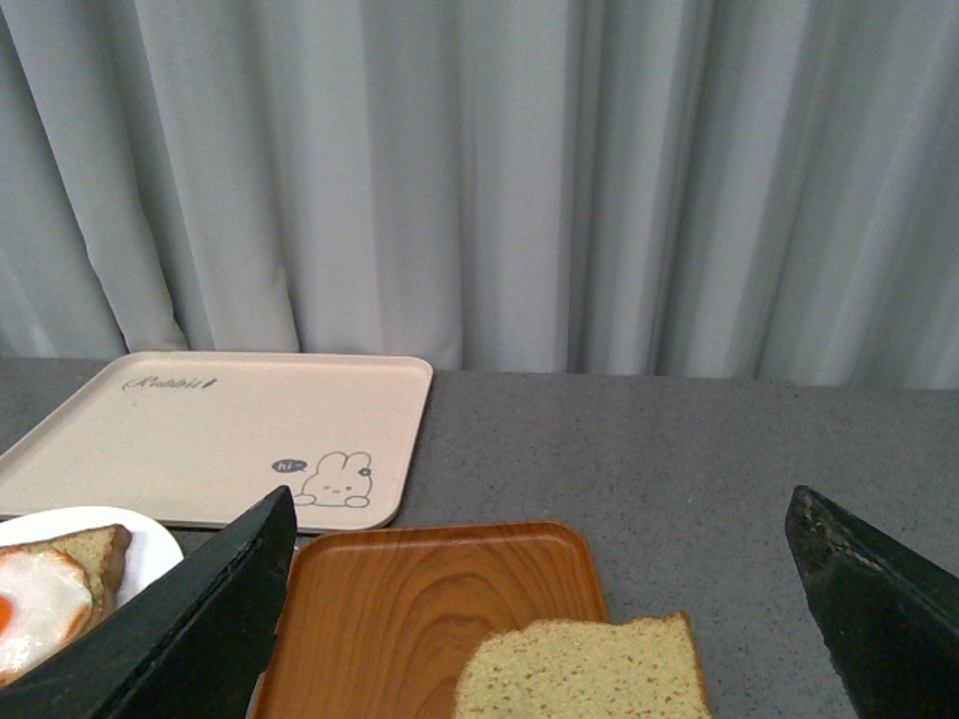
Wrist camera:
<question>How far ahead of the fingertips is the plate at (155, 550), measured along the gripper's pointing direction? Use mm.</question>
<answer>That'd be 218 millimeters.</answer>
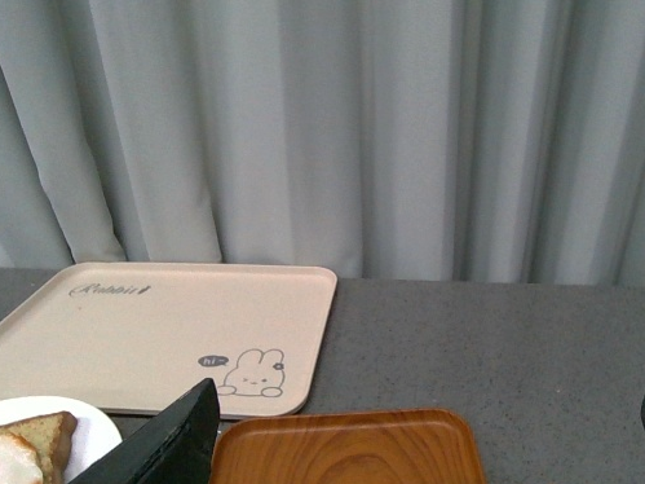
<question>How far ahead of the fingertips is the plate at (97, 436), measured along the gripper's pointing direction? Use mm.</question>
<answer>That'd be 216 millimeters.</answer>
